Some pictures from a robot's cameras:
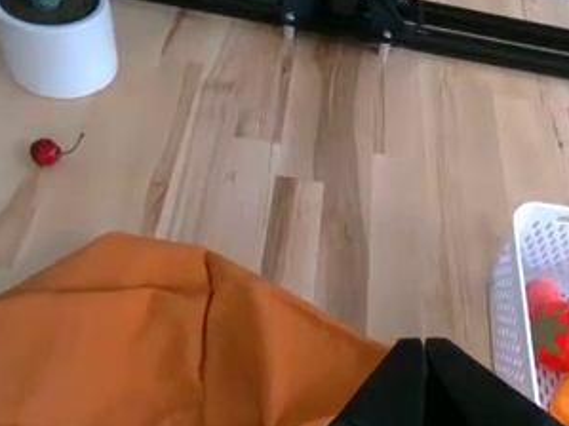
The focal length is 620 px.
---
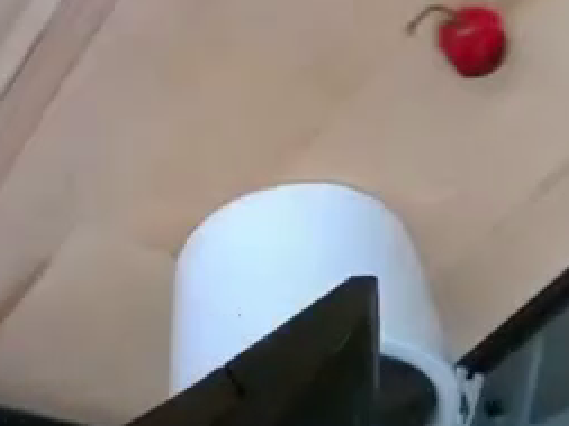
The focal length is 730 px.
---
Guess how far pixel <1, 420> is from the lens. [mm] 340
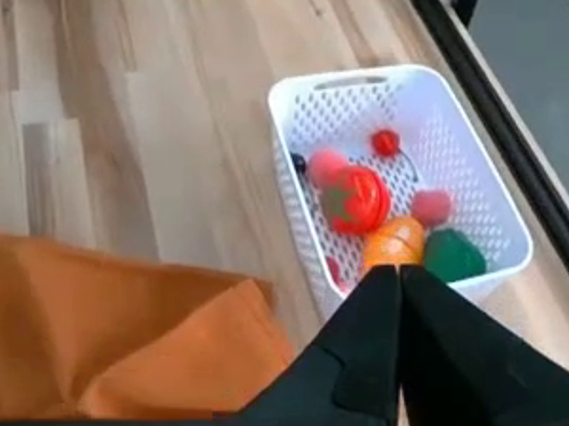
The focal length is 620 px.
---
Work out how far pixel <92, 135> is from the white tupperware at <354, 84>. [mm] 221
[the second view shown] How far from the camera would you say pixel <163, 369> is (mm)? 339
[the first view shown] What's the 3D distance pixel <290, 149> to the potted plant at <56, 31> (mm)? 213
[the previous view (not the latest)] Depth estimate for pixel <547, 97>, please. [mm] 259
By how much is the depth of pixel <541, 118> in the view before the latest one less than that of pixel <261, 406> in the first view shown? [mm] 127
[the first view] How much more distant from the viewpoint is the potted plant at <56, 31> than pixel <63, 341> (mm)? 128
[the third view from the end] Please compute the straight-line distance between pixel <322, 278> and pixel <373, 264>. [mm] 47
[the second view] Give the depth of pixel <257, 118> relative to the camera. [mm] 256
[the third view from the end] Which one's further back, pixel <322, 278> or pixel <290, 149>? pixel <290, 149>
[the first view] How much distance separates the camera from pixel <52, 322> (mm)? 421
